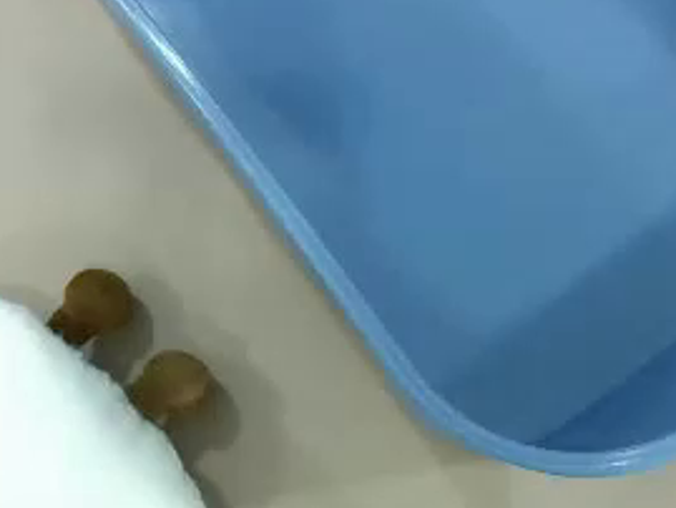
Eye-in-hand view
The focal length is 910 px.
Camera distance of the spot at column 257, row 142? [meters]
~0.254 m

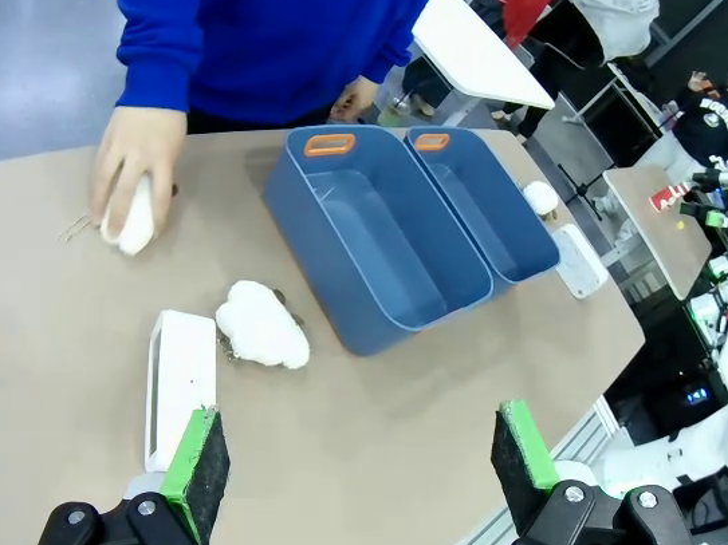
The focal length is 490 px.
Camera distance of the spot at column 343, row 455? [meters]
~0.480 m

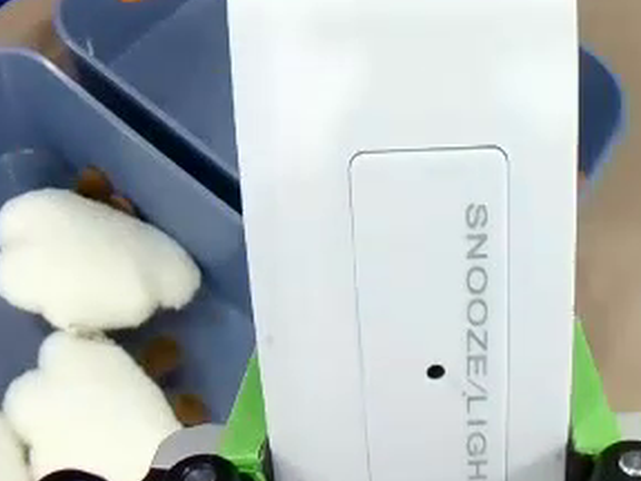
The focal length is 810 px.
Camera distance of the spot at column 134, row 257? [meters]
~0.389 m

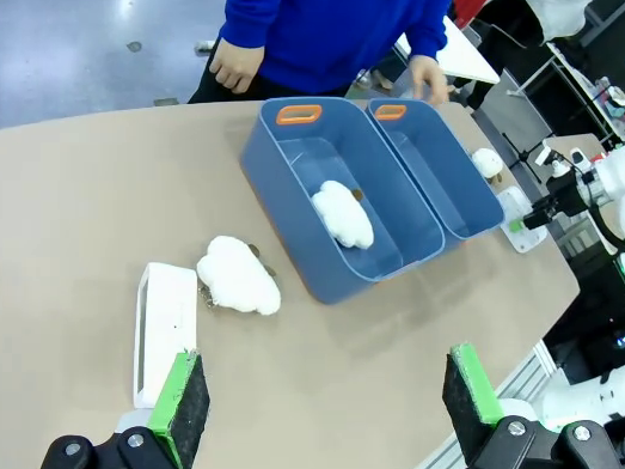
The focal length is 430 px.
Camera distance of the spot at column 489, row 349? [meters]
~0.670 m

